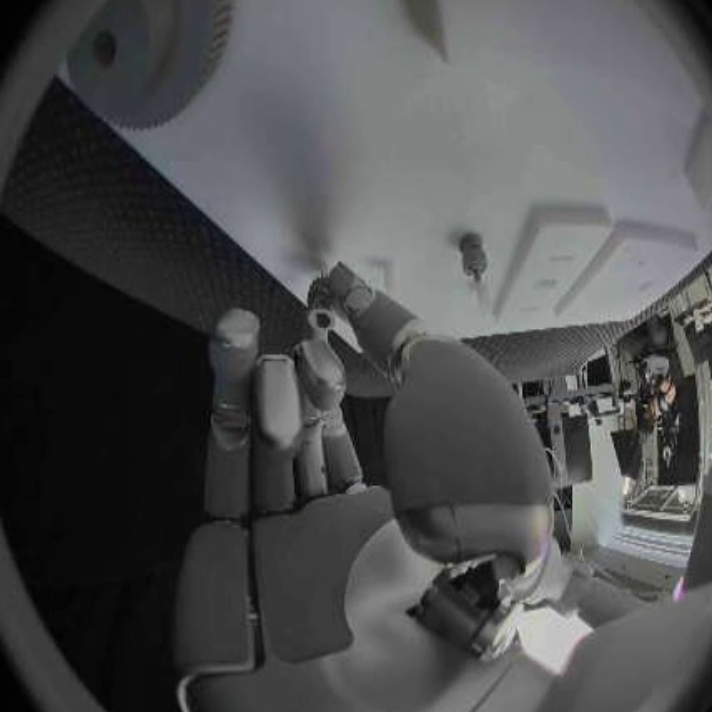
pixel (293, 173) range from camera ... 3 inches
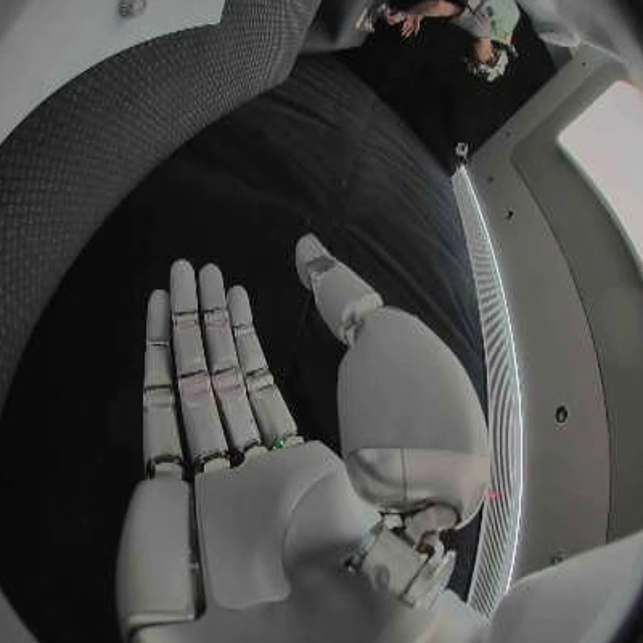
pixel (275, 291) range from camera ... 27 inches
